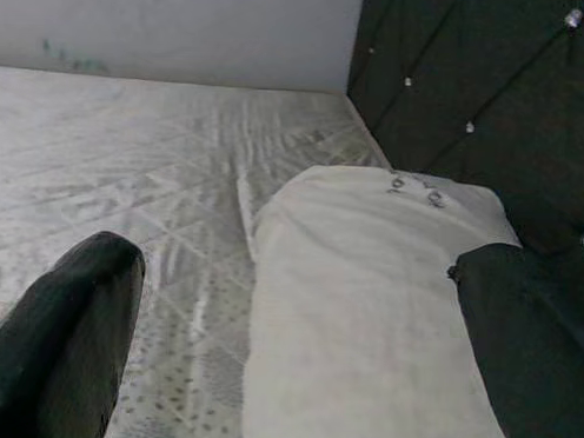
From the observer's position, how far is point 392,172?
1.432 ft

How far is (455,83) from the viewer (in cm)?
55.1

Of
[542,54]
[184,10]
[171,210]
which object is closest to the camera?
[542,54]

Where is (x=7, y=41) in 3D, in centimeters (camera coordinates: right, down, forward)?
(-53.7, -33.4, 88.9)

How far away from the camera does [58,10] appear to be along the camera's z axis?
2.843 ft

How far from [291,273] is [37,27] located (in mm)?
814

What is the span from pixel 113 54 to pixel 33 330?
96.0cm

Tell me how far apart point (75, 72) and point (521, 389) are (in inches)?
39.74

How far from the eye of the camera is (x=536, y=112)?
424 mm

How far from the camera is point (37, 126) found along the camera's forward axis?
700 millimetres

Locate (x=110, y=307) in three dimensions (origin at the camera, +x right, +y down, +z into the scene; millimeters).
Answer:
(-31, 15, 79)

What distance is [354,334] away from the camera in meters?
0.282

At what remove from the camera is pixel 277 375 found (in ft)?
0.935

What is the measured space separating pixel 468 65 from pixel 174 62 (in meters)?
0.588

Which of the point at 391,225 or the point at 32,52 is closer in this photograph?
the point at 391,225

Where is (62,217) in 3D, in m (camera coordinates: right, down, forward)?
(-0.255, -0.001, 0.520)

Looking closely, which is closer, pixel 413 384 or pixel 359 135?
pixel 413 384

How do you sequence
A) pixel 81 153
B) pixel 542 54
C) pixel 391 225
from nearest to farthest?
pixel 391 225, pixel 542 54, pixel 81 153

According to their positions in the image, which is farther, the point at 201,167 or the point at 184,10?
the point at 184,10

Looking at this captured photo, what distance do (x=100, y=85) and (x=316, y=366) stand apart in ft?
2.480

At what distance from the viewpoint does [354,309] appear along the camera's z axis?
0.976 feet

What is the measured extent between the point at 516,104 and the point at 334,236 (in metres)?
0.222

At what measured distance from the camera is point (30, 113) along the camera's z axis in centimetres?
73.4
